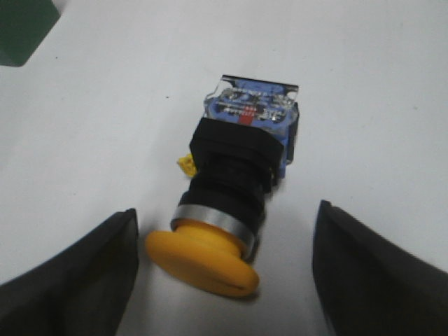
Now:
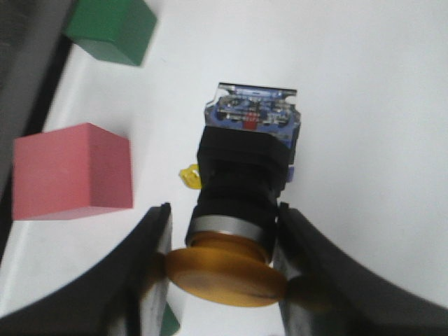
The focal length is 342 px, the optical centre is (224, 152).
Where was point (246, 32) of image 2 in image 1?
[184, 35]
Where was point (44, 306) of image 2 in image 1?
on the gripper
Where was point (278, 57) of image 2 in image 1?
[228, 59]
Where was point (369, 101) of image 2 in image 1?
[369, 106]
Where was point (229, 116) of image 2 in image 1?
moved
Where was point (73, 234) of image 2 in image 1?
out of view
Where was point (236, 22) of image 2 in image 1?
[172, 25]
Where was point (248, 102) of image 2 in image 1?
moved
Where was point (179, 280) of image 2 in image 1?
on the gripper
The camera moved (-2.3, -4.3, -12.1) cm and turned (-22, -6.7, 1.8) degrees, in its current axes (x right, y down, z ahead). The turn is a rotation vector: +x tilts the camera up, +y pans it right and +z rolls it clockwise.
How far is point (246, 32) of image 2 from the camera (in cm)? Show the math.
Match in image 1: (184, 35)
Lens distortion: small
Without the rotation = (184, 35) rotated by (22, 6.7, -1.8) degrees = (213, -141)
Parallax in y = -141 - 32 = -173 px
Pixels from centre = -141 - 152 = -293 px
Depth = (focal length * move down - pixels from centre * move ahead) / parallax = (342 * (-4.3) - (-293) * (-12.1)) / (-173) = (-1470.6 - 3545.3) / (-173) = -5015.9 / (-173) = 29.0 cm
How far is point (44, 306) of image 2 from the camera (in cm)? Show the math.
Match in image 1: it moves with the camera, so can't triangulate
Depth by eye: about 6.3 cm
